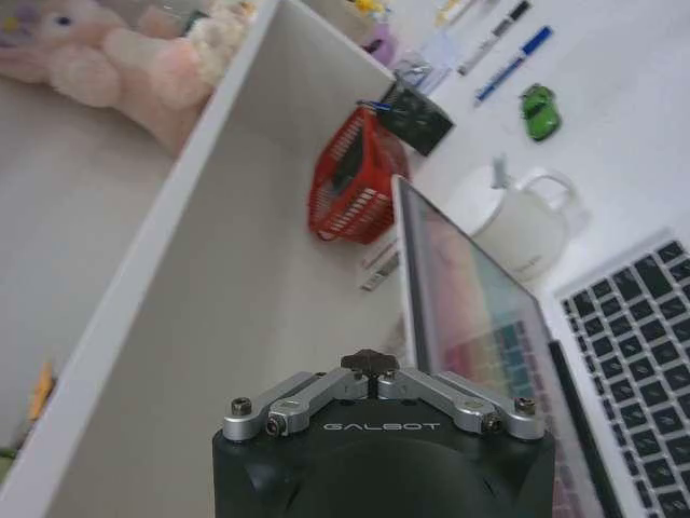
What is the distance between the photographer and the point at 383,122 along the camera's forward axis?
2.310ft

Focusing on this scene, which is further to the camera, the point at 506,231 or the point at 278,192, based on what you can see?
the point at 278,192

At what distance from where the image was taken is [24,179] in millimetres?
619

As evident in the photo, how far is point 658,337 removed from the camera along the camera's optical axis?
0.285 m

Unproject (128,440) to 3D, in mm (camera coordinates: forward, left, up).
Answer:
(427, 220, -178)

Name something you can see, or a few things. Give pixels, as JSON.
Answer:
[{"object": "red basket", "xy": [352, 186]}]

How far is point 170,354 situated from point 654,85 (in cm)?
56.9

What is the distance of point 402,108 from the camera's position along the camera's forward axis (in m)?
0.685

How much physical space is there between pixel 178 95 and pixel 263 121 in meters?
0.214

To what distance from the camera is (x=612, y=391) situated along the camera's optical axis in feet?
0.971

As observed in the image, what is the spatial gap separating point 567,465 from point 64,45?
0.801 m

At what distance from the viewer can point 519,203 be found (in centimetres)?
36.3

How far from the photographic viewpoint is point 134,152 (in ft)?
2.430

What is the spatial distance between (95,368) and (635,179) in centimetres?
41.6

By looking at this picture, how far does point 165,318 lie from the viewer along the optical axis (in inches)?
20.14

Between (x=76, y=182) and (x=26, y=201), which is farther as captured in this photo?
(x=76, y=182)

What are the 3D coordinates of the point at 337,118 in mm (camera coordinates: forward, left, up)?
(851, 17, 295)

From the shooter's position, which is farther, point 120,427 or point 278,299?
point 278,299
